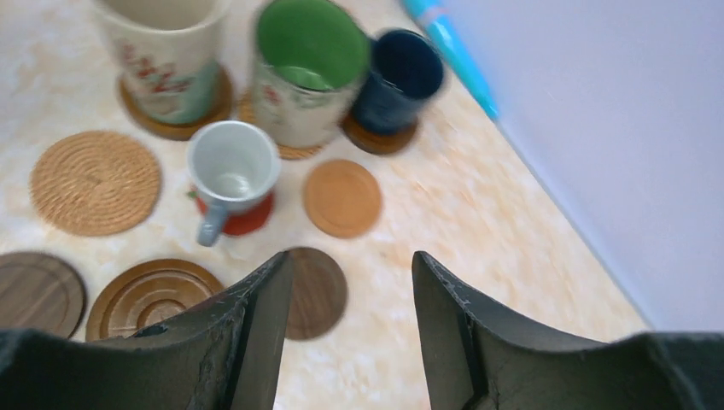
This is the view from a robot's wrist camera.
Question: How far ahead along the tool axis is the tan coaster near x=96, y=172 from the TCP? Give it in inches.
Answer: 6.2 in

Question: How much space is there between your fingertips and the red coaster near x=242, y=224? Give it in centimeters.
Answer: 24.4 cm

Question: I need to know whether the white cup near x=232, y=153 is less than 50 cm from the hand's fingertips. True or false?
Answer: True

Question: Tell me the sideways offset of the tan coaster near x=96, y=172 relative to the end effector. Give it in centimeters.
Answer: 23.6 cm to the left

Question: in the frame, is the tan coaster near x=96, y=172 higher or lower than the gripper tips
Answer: Higher

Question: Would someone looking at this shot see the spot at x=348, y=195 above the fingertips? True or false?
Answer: True

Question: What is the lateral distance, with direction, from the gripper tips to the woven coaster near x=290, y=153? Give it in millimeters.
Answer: 73 mm to the left

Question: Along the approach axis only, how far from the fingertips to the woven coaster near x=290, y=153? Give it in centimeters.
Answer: 22.4 cm

